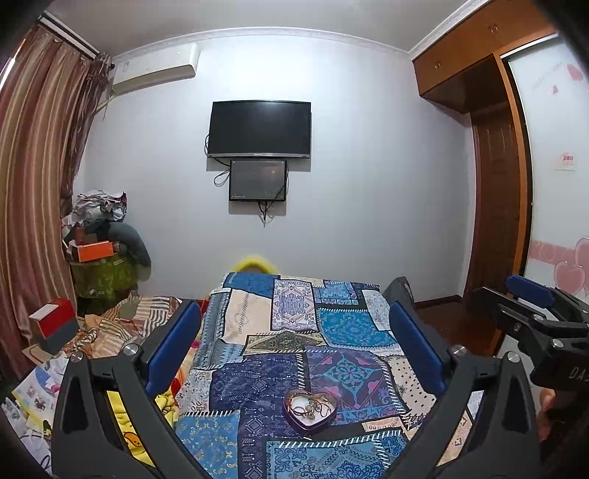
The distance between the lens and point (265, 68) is 1.431 m.
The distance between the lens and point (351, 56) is 1.463 m.
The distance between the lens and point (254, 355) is 0.498 m.
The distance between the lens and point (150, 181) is 1.479 m.
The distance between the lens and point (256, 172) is 1.495 m.
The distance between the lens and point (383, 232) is 1.736 m.
